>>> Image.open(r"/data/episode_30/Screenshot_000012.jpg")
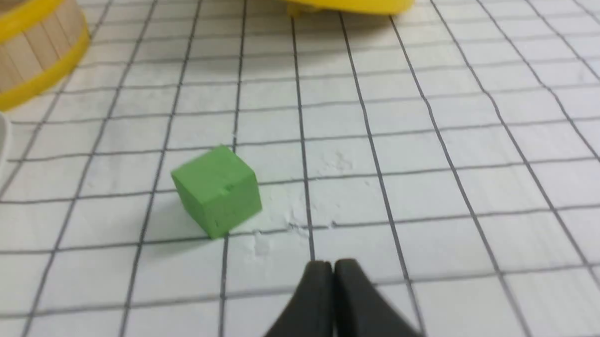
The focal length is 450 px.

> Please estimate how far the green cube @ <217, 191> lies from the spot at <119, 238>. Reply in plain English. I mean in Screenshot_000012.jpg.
The actual distance between the green cube @ <217, 191> and the spot at <119, 238> is close to 6.7 cm.
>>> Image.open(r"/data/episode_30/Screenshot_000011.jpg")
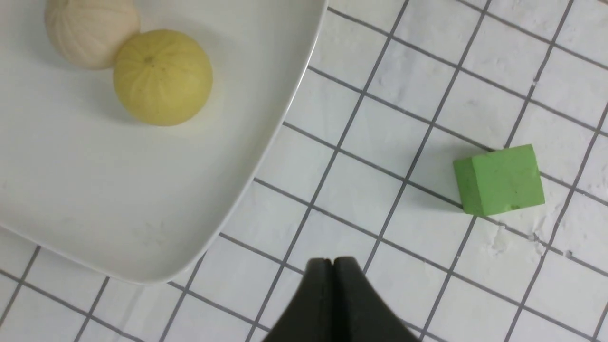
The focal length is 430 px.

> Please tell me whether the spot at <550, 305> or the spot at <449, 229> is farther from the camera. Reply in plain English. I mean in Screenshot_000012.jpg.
Of the spot at <550, 305> and the spot at <449, 229>, the one with the larger depth is the spot at <449, 229>.
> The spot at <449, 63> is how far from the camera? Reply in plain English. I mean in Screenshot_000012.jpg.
The spot at <449, 63> has a depth from the camera of 35.9 cm.
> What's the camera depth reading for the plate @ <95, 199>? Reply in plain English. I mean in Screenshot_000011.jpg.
The camera's distance to the plate @ <95, 199> comes out to 25.9 cm.
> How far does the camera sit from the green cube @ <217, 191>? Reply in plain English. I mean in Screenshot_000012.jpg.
The green cube @ <217, 191> has a depth from the camera of 22.4 cm.
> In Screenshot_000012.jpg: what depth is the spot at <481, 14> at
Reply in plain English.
Relative to the camera, the spot at <481, 14> sits at a depth of 41.3 cm.
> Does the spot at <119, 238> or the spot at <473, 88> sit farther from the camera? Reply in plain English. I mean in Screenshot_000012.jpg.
Between the spot at <473, 88> and the spot at <119, 238>, the one that lies farther from the camera is the spot at <473, 88>.
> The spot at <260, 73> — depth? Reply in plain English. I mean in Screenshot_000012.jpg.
The depth of the spot at <260, 73> is 35.9 cm.
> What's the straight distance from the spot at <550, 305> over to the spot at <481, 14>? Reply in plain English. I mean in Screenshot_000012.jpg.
Between the spot at <550, 305> and the spot at <481, 14>, the distance is 29.3 cm.
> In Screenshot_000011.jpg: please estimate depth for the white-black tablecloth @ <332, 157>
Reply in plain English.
The depth at the white-black tablecloth @ <332, 157> is 26.2 cm.
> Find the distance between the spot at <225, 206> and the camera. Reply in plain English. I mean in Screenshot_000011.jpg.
From the lens, the spot at <225, 206> is about 24.3 cm away.
